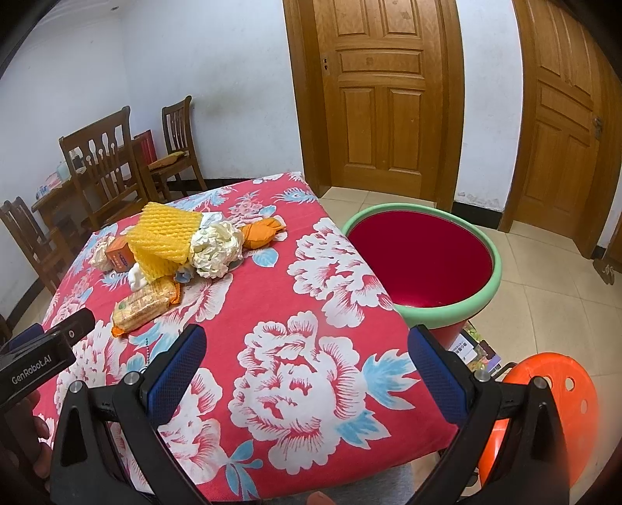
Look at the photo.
(1) How far away from the viewer does the spot at pixel (323, 198) sit?
Solution: 1.635 m
(2) Give the depth of the spot at pixel (278, 187) relative to the camera.
Solution: 0.467 m
(3) nearer the camera? the spot at pixel (151, 244) or the spot at pixel (389, 175)
Solution: the spot at pixel (151, 244)
(4) Depth of the spot at pixel (478, 325) from the viewer?
Solution: 0.728 m
